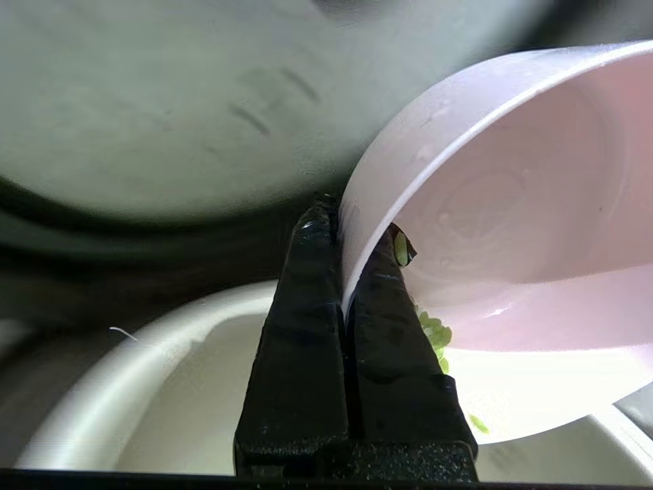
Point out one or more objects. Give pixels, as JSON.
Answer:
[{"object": "lid", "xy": [129, 135]}]

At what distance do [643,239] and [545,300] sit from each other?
36 millimetres

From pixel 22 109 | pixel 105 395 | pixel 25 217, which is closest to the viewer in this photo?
pixel 22 109

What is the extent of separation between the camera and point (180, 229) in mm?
177

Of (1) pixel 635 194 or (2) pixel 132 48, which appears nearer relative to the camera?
(2) pixel 132 48

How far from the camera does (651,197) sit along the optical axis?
0.14 m

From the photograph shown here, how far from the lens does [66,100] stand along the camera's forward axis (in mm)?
104

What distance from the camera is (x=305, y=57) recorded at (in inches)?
5.43

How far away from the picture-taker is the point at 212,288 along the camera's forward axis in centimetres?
23.0

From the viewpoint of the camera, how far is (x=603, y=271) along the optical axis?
161mm

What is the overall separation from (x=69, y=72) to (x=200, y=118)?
0.04 meters

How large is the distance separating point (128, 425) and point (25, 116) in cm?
12.5

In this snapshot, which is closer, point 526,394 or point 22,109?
point 22,109

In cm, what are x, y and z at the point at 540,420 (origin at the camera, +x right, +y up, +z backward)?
(7.1, -5.9, -15.3)

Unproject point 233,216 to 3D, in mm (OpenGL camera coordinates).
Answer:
(-40, 12, -189)

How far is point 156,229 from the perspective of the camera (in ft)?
0.55

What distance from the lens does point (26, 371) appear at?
18.0 centimetres

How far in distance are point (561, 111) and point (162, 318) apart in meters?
0.19
